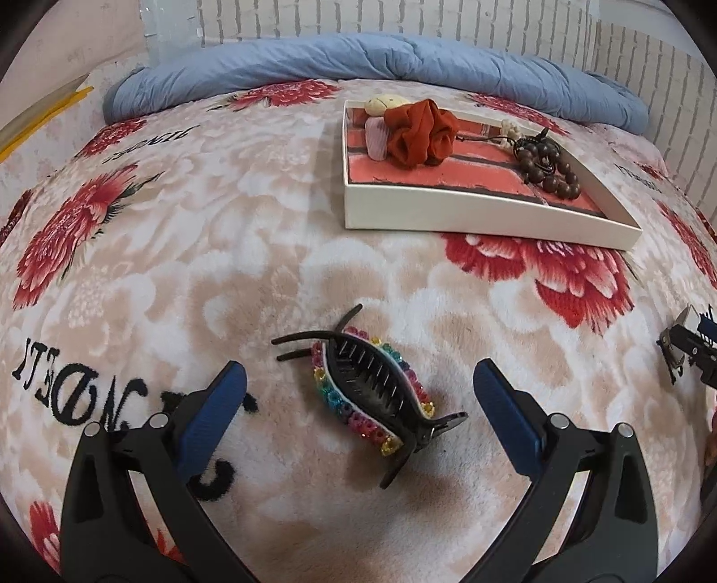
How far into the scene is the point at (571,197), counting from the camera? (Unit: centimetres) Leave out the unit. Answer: 24.2
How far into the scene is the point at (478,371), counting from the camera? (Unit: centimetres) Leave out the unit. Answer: 10.5
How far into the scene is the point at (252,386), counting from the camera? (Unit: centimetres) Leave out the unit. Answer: 12.0
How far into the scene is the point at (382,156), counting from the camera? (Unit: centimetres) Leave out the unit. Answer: 25.3
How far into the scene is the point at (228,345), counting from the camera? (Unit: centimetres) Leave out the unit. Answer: 13.1
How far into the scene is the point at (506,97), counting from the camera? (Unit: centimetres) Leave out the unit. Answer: 58.3
